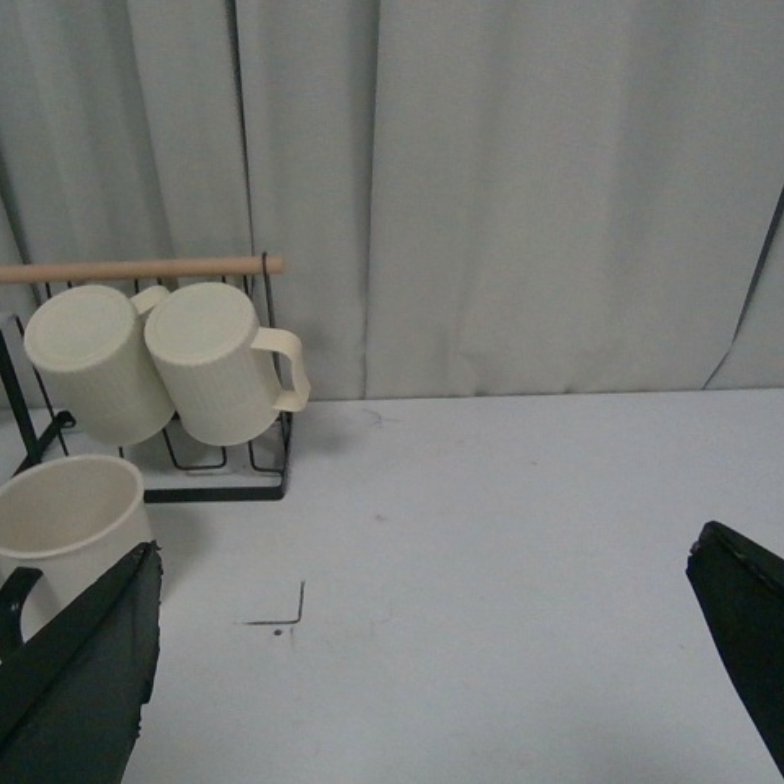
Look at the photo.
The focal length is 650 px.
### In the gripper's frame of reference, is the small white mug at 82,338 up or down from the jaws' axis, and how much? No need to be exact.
down 4in

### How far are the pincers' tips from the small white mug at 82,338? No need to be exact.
15in

